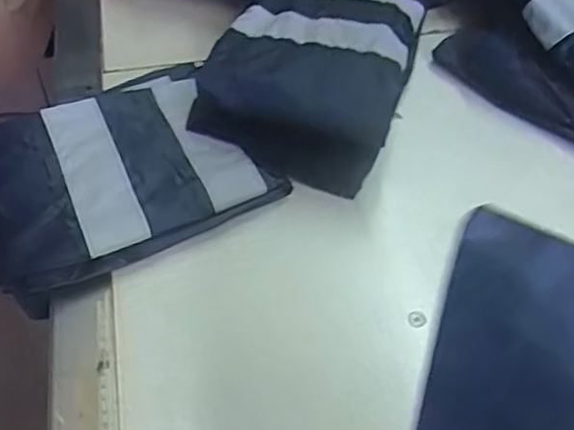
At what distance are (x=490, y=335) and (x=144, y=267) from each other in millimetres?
355

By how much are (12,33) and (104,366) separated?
94.3 cm

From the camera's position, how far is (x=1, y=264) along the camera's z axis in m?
0.53

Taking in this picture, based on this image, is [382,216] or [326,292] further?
[382,216]

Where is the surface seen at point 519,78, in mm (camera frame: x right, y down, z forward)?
(242, -143, 696)

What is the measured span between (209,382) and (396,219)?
0.23 metres

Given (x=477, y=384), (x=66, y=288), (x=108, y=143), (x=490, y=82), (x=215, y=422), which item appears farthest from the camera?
(x=490, y=82)

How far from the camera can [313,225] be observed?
597mm

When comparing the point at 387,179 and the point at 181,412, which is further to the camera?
the point at 387,179

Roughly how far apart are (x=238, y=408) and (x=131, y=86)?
1.135 ft

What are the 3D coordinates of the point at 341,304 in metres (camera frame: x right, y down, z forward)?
(0.045, 0.074, 0.556)

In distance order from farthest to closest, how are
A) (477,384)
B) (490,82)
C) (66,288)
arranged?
(490,82), (66,288), (477,384)

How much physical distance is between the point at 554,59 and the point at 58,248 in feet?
1.70

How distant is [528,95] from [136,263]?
0.43 metres

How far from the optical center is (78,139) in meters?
0.60

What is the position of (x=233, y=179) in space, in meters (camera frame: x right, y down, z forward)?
(-0.047, -0.032, 0.594)

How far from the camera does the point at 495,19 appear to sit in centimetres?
73.2

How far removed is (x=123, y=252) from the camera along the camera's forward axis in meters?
0.55

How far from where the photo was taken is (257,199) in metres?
0.60

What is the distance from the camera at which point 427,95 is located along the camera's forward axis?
0.73 m

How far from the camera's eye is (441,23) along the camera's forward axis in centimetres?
81.7

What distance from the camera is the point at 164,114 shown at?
64.9 centimetres
